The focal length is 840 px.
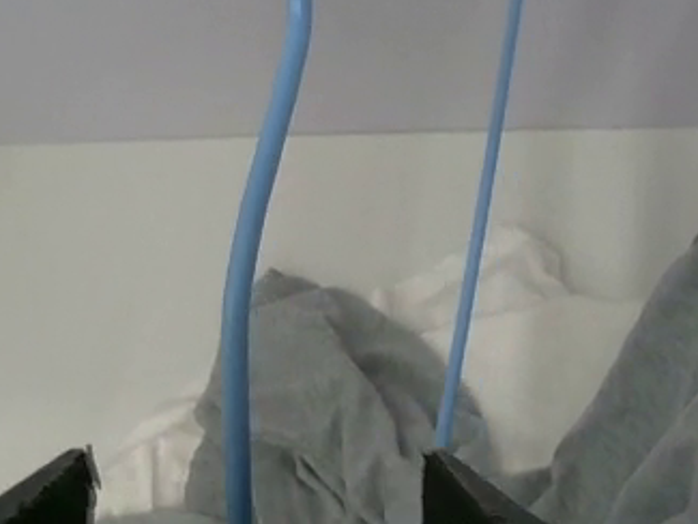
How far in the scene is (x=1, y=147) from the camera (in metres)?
0.726

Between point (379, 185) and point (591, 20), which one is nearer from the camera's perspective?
point (591, 20)

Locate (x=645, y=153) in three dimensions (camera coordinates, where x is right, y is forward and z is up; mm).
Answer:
(200, 602, 72)

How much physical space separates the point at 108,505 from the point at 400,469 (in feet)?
0.645

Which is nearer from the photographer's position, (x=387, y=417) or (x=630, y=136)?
(x=387, y=417)

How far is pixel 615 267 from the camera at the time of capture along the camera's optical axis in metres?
0.558

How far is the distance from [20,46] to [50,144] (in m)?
0.115

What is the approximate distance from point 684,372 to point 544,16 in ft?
0.979

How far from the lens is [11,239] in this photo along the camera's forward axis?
0.667 metres

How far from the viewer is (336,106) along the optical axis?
0.635 metres

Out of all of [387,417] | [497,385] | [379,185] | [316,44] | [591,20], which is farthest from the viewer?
[379,185]

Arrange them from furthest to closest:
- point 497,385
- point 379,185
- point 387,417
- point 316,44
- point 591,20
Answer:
point 379,185
point 316,44
point 591,20
point 497,385
point 387,417

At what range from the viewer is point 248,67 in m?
0.610

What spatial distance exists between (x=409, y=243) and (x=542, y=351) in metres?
0.131

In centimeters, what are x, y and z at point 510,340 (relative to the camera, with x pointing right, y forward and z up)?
(9.7, 52.0, -4.8)

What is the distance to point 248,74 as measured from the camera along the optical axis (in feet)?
2.022

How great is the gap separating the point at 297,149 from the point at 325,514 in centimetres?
30.2

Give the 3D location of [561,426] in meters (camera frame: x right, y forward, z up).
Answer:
(0.121, 0.485, -0.094)

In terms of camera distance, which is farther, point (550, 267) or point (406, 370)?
point (550, 267)

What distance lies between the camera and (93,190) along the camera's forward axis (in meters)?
0.678

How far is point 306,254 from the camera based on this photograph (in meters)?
0.606

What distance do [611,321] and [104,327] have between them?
0.347m

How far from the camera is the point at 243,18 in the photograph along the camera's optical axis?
571 mm
